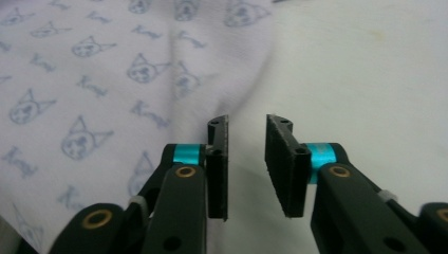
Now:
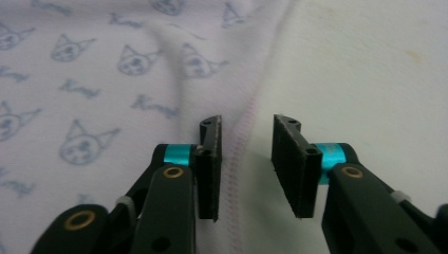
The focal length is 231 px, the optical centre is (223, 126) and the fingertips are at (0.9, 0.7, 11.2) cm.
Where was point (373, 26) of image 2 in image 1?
[343, 11]
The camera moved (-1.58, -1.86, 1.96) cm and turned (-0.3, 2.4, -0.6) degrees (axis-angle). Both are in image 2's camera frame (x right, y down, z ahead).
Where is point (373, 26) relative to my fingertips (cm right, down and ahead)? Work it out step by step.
In image 1: (343, 11)
Lens distortion: small
Corrected for the turn = (343, 11) rotated by (0.3, -2.4, 0.6) degrees = (332, 13)
Disparity in x = 332 - 373 = -41 px
Pixels from centre = 332 - 223 = 109 px
Depth = (focal length * move right - pixels from centre * move ahead) / disparity = (231 * (-1.58) - 109 * 1.96) / (-41) = (-364.98 - 213.64) / (-41) = -578.62 / (-41) = 14.1 cm
Right of the camera ≈ 9.3 cm
Down from the camera ≈ -6.2 cm
Offset = (right, down, depth) - fingertips = (9.3, -6.2, 14.1) - (0.9, 0.7, 11.2) = (8.4, -6.9, 2.9) cm
Between the fingers? no
